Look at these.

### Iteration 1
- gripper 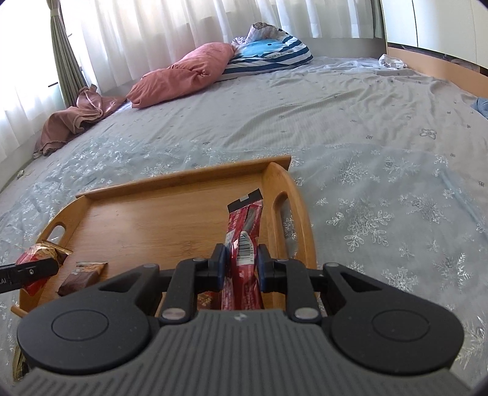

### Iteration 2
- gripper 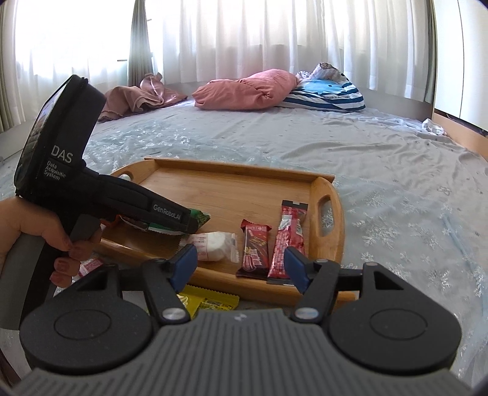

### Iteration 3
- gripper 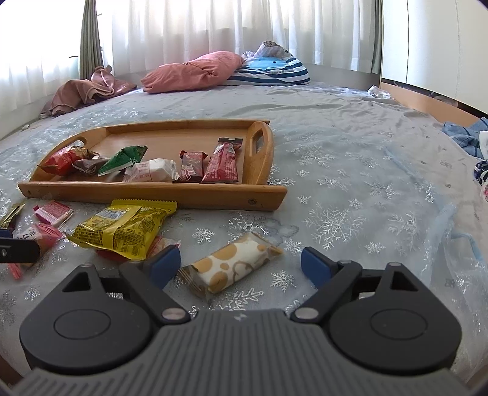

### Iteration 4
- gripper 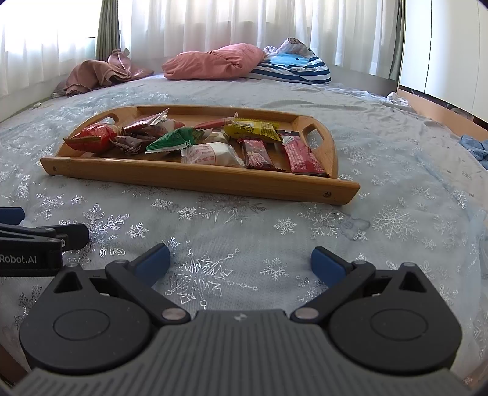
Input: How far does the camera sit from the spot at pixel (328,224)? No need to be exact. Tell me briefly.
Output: Looks like 183 mm.
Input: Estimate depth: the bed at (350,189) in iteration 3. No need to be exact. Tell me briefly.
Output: 248 mm, roughly.
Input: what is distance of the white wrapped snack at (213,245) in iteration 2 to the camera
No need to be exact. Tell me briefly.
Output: Roughly 231 mm from the viewpoint.
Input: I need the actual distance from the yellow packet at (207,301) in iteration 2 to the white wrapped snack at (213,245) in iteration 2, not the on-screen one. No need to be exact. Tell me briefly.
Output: About 62 mm apart.
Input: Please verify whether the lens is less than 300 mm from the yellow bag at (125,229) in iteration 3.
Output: yes
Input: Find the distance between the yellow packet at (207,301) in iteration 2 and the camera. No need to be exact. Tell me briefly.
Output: Approximately 186 mm.
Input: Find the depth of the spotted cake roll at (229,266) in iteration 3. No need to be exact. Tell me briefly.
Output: Its depth is about 143 mm.
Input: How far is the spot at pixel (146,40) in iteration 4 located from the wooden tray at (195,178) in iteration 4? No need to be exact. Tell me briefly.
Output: Somewhere around 1880 mm.
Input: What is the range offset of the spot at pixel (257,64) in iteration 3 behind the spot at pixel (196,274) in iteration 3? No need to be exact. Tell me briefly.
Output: Just about 1088 mm.
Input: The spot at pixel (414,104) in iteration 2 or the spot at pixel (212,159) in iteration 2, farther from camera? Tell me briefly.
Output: The spot at pixel (414,104) in iteration 2 lies farther out.
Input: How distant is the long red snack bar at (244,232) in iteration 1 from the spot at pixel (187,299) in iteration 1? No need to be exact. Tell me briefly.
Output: 92 mm
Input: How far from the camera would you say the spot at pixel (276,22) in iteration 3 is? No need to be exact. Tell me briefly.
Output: Estimated at 1306 mm.
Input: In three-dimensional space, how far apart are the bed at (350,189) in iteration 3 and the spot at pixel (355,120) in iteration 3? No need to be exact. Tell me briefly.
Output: About 418 mm apart.
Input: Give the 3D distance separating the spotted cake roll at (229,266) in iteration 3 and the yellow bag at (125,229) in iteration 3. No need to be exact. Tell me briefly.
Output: Around 82 mm, point to point.
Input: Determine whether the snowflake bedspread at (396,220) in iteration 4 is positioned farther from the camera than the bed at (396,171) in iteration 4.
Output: no
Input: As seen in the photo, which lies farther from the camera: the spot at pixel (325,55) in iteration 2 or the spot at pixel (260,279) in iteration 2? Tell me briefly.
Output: The spot at pixel (325,55) in iteration 2 is further away.
